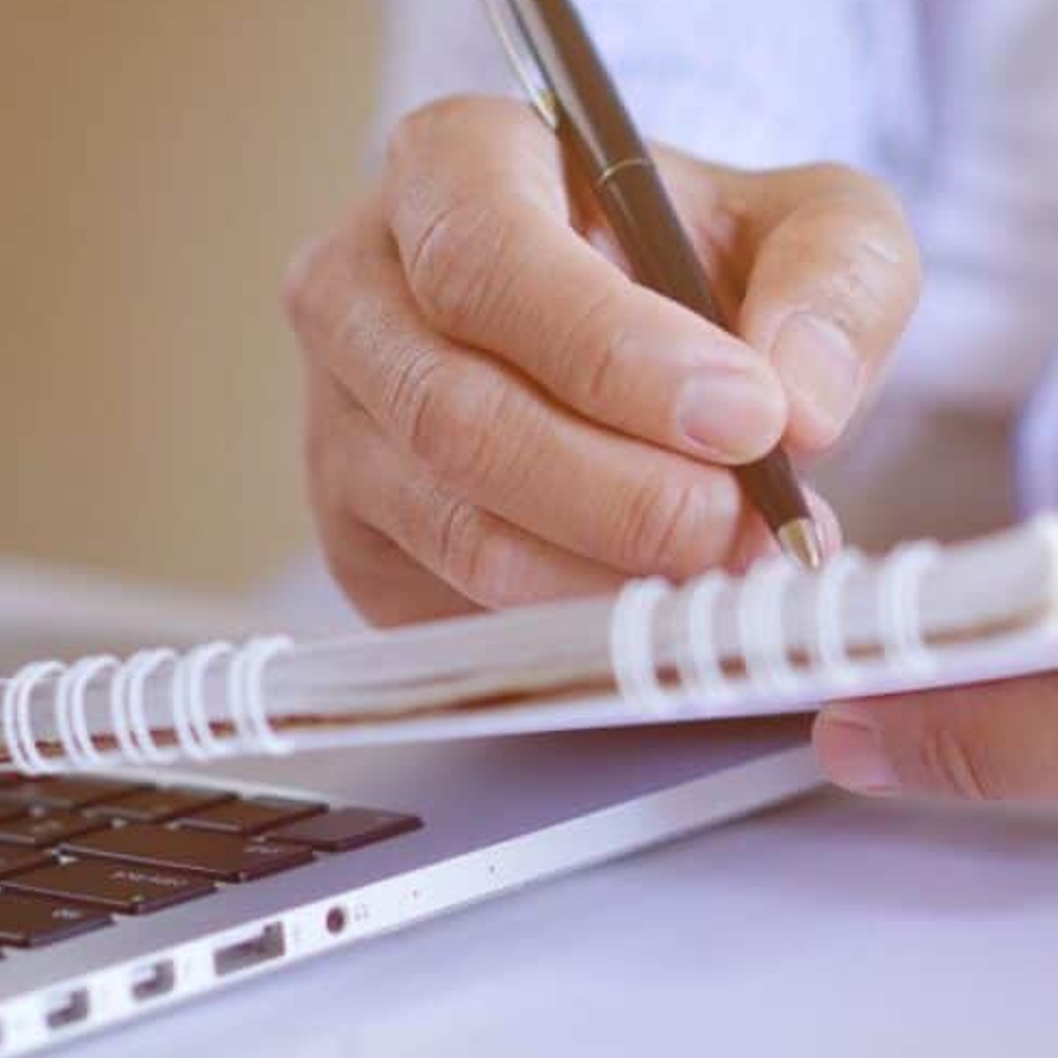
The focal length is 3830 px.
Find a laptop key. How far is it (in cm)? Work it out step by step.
Position in the image: (189, 850)
Edges: (63, 842), (306, 861)
Size in pixels = sqrt((306 - 63)^2 + (861 - 842)^2) = 244 px
Physical size ≈ 4.0 cm
Depth = focal length * physical size / size in pixels = 3830 * 4.0 / 244 = 62.8 cm
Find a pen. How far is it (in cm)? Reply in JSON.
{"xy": [614, 168], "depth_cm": 68.5}
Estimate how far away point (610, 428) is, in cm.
63.0
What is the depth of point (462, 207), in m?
0.668
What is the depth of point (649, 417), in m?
0.617
